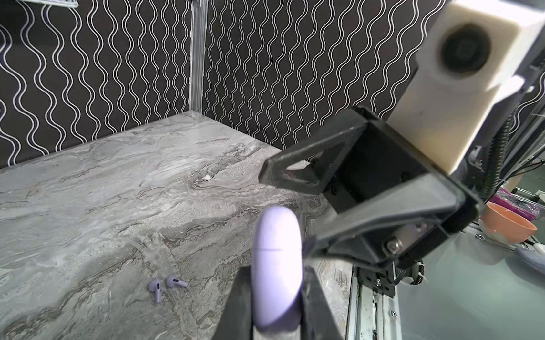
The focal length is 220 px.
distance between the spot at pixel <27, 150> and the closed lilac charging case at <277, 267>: 28.1 inches
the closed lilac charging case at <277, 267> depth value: 3.1 inches
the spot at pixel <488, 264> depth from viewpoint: 21.9 inches
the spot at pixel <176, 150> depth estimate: 25.5 inches
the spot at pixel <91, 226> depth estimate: 15.9 inches
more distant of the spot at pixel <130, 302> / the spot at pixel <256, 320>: The spot at pixel <130, 302>
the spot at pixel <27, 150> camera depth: 20.2 inches
